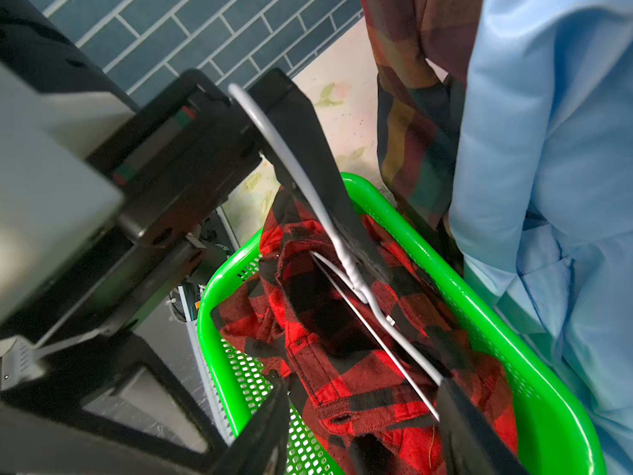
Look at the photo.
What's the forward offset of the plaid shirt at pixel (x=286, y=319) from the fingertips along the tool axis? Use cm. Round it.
14
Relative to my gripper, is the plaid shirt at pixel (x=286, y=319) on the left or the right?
left
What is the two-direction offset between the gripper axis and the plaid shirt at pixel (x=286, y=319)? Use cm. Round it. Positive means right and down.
[-7, 10]
